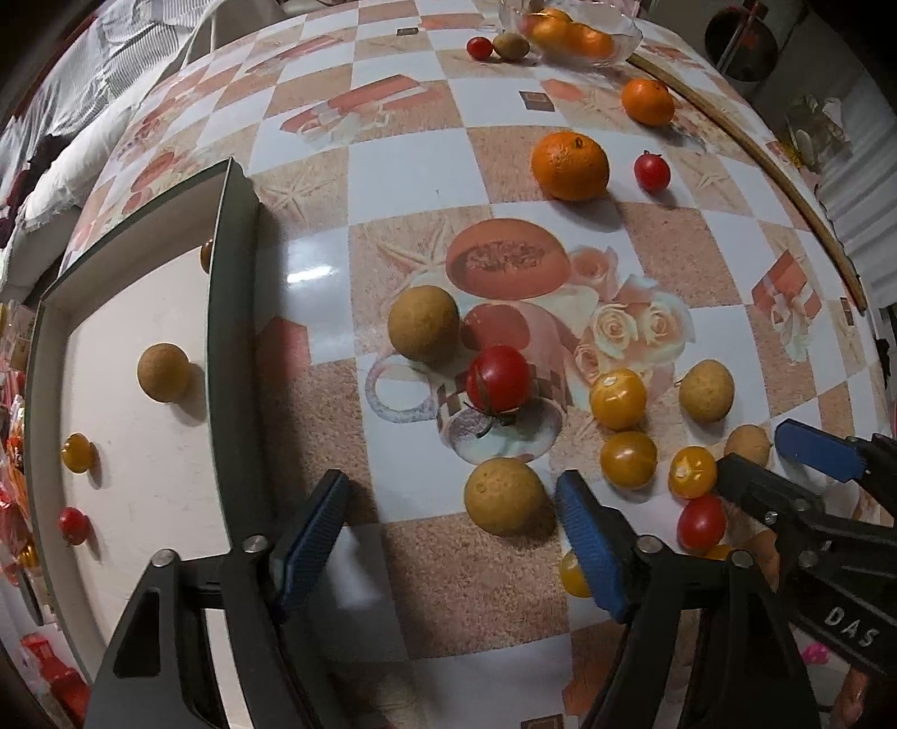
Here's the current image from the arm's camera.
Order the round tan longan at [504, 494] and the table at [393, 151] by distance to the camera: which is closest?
The round tan longan

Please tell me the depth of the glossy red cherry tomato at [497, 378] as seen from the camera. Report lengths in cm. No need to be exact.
11 centimetres

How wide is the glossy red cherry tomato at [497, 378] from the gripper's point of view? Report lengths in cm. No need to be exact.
2 centimetres

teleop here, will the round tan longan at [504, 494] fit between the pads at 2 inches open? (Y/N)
Y

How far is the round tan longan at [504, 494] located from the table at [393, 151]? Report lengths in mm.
172 millimetres

